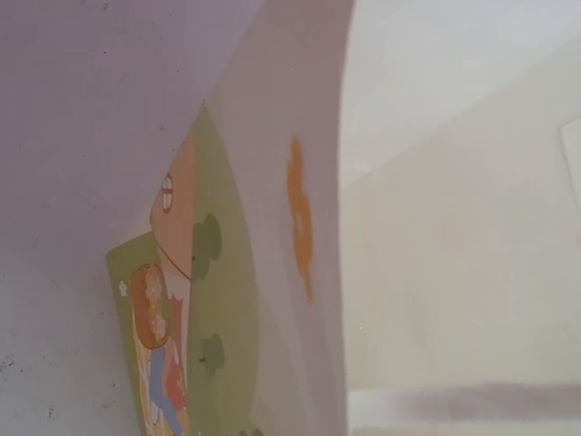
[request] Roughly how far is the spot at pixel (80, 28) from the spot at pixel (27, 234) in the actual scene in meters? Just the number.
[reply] 0.139
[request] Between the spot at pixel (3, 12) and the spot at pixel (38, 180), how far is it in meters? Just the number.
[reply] 0.103
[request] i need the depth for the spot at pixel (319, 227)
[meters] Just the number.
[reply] 0.086
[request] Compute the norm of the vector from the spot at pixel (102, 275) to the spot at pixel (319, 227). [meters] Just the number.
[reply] 0.269
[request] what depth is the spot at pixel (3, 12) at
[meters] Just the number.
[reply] 0.363
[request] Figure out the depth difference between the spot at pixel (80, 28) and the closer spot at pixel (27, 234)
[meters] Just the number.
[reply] 0.063
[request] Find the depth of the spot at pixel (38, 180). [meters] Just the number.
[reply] 0.333
